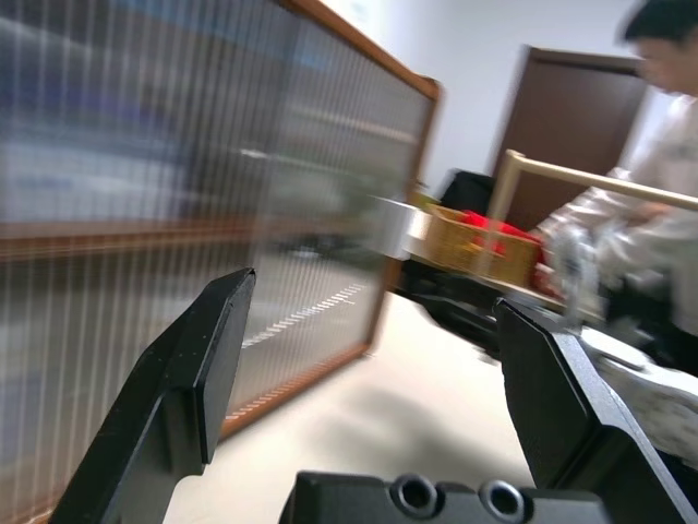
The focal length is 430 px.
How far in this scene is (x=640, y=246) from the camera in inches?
34.69

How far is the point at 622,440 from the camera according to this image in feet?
0.23

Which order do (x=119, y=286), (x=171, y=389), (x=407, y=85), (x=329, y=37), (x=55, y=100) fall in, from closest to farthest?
(x=171, y=389) < (x=55, y=100) < (x=119, y=286) < (x=329, y=37) < (x=407, y=85)

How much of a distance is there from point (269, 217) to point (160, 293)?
3.34 inches

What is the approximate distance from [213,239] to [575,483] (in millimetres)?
214

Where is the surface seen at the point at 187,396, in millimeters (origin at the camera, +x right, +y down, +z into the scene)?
(-26, 21, 68)

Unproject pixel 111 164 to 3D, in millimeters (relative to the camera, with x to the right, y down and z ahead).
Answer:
(-103, -43, 183)

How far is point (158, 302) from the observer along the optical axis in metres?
0.23

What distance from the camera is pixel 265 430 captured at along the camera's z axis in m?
0.37

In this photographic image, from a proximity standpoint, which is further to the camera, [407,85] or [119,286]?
[407,85]

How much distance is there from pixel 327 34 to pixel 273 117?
0.07 meters

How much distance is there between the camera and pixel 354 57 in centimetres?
30.5

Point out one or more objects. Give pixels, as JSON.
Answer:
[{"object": "person", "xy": [665, 164]}]

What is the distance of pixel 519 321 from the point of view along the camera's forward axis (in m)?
0.10

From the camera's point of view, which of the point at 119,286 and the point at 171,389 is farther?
the point at 119,286

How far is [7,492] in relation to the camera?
7.48 inches

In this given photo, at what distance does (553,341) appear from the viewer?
3.34 inches

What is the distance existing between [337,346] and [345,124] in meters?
0.23
